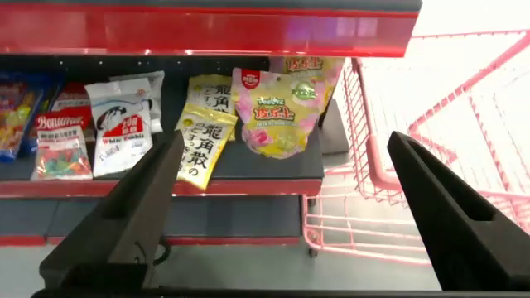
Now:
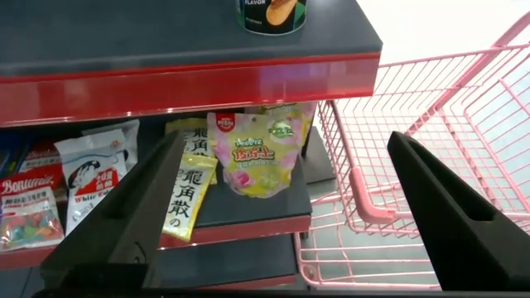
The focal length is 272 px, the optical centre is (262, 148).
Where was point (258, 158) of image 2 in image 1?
[278, 118]
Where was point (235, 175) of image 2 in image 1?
[254, 133]
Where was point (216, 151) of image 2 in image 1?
[238, 107]
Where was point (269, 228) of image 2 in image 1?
[281, 188]
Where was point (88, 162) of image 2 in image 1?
[115, 107]
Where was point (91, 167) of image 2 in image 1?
[118, 112]
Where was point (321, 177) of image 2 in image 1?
[335, 149]
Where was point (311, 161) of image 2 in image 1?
[327, 133]
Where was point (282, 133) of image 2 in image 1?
[305, 95]
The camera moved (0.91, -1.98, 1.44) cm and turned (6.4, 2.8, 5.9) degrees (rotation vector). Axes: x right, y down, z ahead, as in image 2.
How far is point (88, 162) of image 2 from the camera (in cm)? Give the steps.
Same point in image 1: (115, 107)
Lens distortion: small
With the camera's turn undone = (115, 107) rotated by (-6.4, -2.8, -5.9) degrees = (97, 153)
Shift in x = 97 - 88 = 9 px, too small to triangulate
Depth by eye ≈ 57.0 cm
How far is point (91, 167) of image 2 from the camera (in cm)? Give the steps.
Same point in image 1: (118, 112)
Lens distortion: small
With the camera's turn undone = (118, 112) rotated by (-6.4, -2.8, -5.9) degrees = (100, 158)
Shift in x = 100 - 91 = 9 px, too small to triangulate
Depth by eye ≈ 56.6 cm
